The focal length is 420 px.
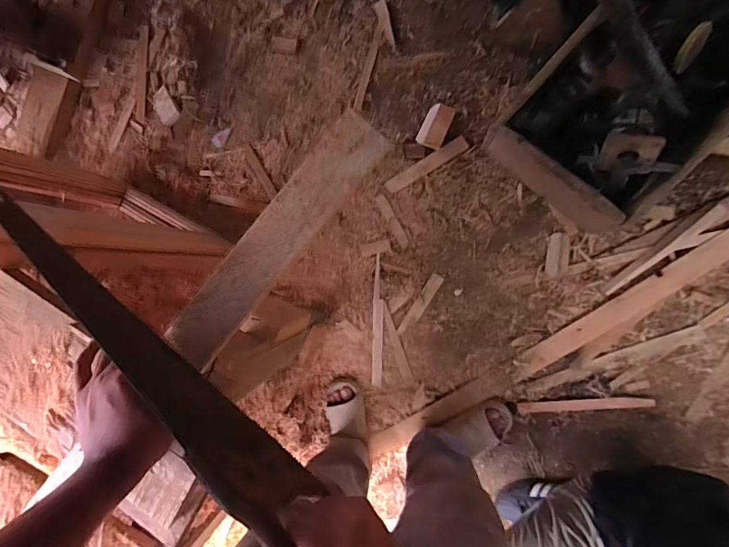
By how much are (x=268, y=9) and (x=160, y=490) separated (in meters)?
1.205

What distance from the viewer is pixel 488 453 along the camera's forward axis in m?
1.177

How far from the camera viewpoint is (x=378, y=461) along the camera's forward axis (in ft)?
4.121

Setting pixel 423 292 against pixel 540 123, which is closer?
pixel 540 123

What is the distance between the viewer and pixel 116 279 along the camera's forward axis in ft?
3.212

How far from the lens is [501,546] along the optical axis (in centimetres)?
65.1

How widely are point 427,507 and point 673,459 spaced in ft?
2.214

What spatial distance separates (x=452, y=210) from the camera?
1120 mm

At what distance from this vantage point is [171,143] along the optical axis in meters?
1.180

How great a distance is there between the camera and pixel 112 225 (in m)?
1.016

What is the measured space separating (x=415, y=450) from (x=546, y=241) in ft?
2.013

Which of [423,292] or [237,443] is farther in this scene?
[423,292]

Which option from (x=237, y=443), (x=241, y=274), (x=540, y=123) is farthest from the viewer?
(x=540, y=123)

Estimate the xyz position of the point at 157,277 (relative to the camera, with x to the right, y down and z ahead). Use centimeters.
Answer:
(-54.0, 0.9, 105.2)

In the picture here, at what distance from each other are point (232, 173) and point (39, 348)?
79.7 cm

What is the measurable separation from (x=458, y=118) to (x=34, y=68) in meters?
1.227

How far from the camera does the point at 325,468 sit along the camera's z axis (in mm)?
976

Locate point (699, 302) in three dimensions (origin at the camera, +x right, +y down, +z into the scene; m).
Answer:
(0.776, 0.067, 1.065)

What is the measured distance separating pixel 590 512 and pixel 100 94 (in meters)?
1.622

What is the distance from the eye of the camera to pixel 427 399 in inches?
46.12

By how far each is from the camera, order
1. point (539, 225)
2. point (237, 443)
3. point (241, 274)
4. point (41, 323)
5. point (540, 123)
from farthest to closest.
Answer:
point (539, 225) > point (540, 123) > point (41, 323) > point (241, 274) > point (237, 443)

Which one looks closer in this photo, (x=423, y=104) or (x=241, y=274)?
(x=241, y=274)

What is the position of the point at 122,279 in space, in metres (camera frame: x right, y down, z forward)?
(-0.600, 0.015, 0.992)
